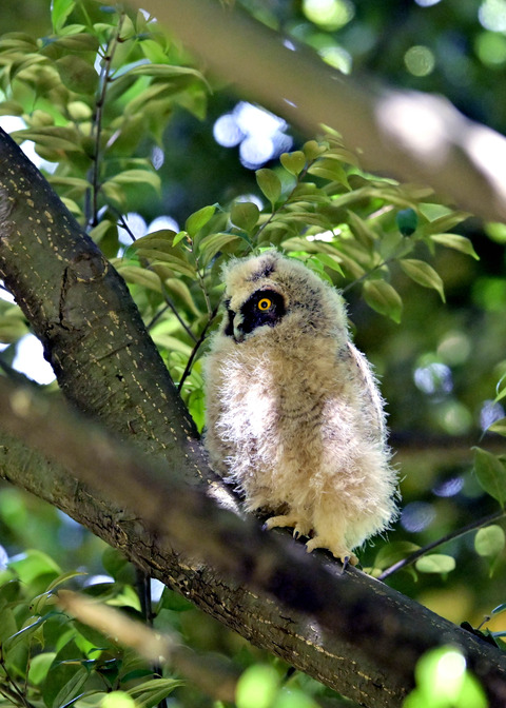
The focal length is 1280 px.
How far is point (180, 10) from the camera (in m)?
0.538
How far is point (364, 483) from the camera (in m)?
0.918
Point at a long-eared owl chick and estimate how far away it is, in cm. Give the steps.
Location: (297, 407)
Edge pixels: (251, 257), (344, 561)
Size in the image = √((344 − 251)² + (561 − 257)²) = 318 px
Real size ≈ 23.0 cm
Distance = focal length × real size / size in the image = 1280 × 23.0 / 318 = 92.6 cm
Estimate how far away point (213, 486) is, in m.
0.877
